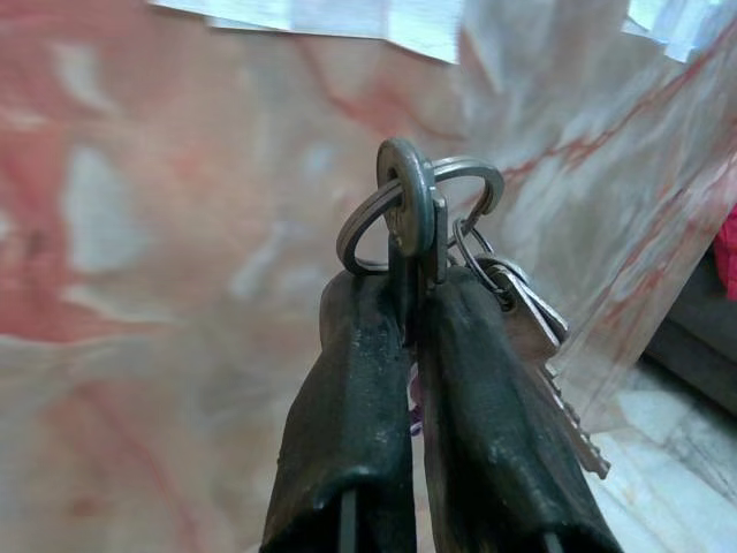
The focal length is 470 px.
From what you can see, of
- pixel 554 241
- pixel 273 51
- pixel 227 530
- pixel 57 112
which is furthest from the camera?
pixel 554 241

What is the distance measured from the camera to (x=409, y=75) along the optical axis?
0.556 feet

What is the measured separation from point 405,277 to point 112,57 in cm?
9.2

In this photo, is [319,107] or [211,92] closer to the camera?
[211,92]

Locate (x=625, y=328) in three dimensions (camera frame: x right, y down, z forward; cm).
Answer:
(31.6, 6.6, 57.2)

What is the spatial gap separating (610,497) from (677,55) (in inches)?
39.06

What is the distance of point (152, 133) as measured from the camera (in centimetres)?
12.8

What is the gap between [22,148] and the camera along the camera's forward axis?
0.371 ft

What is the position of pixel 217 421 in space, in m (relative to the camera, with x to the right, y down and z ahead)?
(-0.067, 0.064, 0.203)

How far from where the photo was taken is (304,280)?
0.628ft

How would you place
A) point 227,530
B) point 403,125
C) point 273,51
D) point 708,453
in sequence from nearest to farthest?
point 273,51 → point 403,125 → point 227,530 → point 708,453

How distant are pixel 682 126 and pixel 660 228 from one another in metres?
0.128

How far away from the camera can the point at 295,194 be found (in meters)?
0.167

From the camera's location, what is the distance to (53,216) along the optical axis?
4.90 inches

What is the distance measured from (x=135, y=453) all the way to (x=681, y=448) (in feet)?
4.387

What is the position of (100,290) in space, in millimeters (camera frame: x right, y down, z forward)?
(-83, 5, 143)

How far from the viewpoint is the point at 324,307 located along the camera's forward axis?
95 millimetres

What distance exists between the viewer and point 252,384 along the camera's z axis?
205 millimetres

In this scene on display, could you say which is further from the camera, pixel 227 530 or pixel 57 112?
pixel 227 530

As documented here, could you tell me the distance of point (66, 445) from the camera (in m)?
0.164

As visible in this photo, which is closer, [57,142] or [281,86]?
[57,142]

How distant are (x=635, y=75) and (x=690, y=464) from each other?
3.905ft

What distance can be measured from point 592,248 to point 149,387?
1.066 feet
